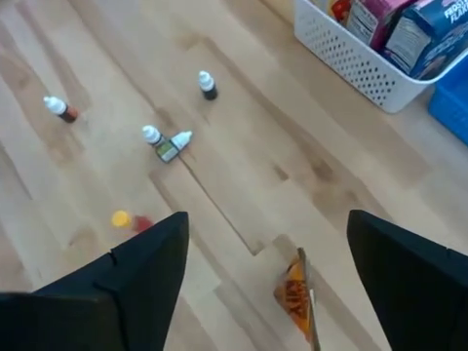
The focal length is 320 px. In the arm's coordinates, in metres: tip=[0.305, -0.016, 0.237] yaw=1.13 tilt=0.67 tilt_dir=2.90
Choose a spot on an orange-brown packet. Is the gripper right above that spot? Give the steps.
Orange-brown packet: at (293, 294)
Spot straight below the gripper: (291, 255)
Offset right in the image ≈ 0.002 m
Offset up in the image ≈ -0.037 m
Image right, in the arm's axes = (cos(yaw), sin(yaw)) = (cos(1.13), sin(1.13)) = (0.427, 0.904)
Image up, in the arm's axes = (-sin(yaw), cos(yaw)) = (-0.904, 0.427)
Move = offset right × image right + offset up × image up = 0.002 × (0.427, 0.904) + (-0.037) × (-0.904, 0.427) = (0.034, -0.014) m
New position = tip + move = (0.305, -0.016) + (0.034, -0.014) = (0.339, -0.030) m
Length of the move = √(0.034² + (-0.014)²) = 0.037 m
Lined up (within 0.02 m)? 0.037 ≥ 0.02, so no
